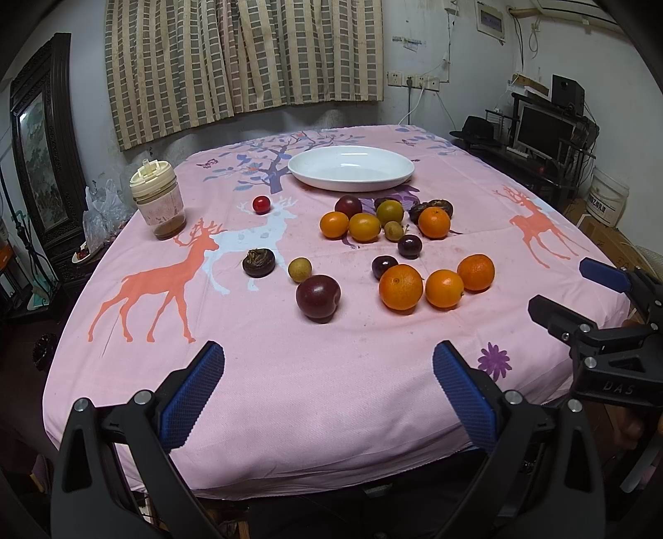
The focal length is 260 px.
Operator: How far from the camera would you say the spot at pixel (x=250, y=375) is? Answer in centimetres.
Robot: 18.9 centimetres.
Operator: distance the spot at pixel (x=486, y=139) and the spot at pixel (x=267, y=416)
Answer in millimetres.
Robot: 1589 millimetres.
